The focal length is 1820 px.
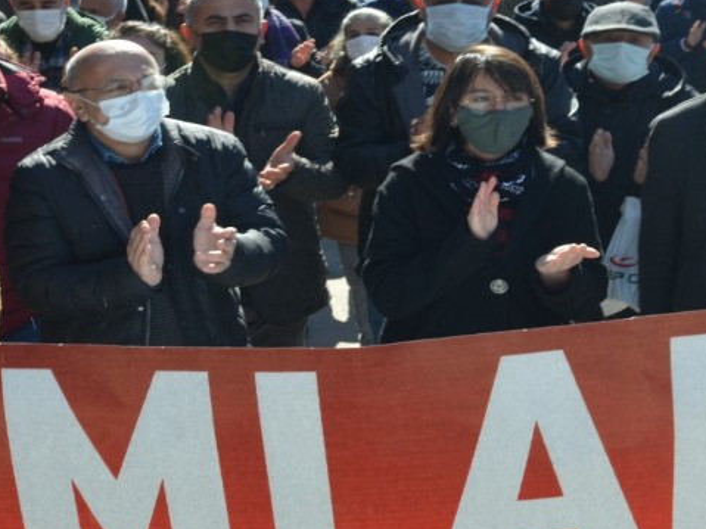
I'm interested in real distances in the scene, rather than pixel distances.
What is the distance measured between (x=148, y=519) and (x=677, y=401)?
104cm

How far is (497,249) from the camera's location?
488 cm

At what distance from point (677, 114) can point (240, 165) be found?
1.44 m

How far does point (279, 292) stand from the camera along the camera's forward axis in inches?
256

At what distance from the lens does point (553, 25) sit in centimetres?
938

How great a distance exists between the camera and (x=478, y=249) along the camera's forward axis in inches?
190

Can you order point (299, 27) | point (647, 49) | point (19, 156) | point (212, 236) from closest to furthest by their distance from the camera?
point (212, 236), point (19, 156), point (647, 49), point (299, 27)

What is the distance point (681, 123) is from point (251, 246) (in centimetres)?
154

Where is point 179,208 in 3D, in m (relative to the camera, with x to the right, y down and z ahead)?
(-0.46, -0.15, 4.81)

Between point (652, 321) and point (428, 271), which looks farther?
point (428, 271)

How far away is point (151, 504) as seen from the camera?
350 cm

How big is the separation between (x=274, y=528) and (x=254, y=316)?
3109 mm

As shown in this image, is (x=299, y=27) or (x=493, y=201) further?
(x=299, y=27)

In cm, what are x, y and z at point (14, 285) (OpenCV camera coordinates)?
(-94, 6, 499)

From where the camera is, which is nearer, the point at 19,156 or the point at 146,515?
the point at 146,515

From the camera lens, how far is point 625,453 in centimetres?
351

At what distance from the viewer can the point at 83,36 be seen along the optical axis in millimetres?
8626

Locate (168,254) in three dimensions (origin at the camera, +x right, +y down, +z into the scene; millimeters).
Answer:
(-489, -28, 4813)

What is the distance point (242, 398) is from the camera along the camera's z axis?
350cm

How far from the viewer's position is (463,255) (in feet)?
15.9

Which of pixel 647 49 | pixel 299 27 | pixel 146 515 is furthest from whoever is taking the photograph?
pixel 299 27

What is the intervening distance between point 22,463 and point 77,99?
155 cm

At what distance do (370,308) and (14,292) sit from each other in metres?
1.91
